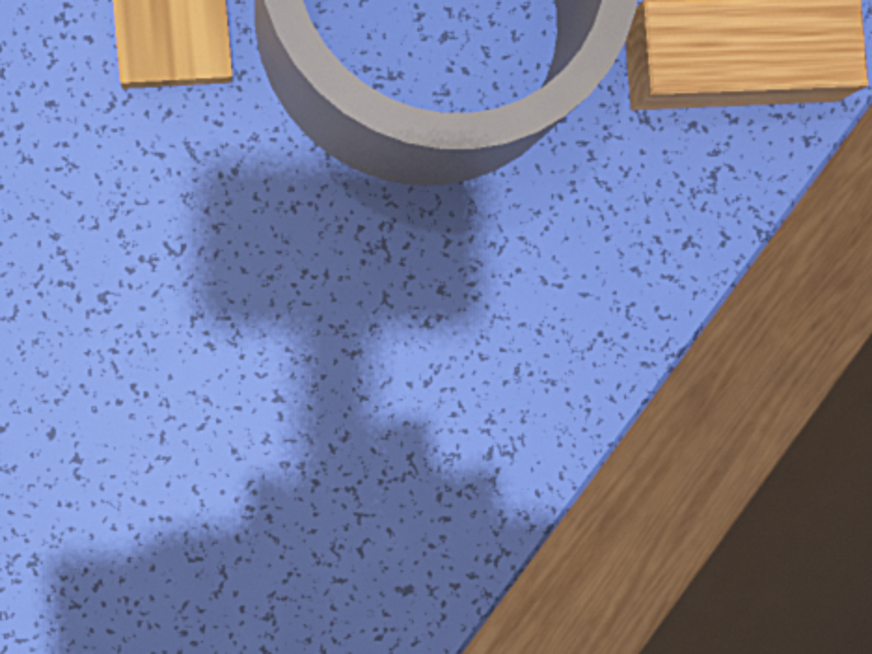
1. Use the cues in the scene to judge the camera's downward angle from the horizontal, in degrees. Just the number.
80
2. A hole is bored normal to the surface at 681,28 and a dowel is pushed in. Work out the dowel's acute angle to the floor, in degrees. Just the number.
90
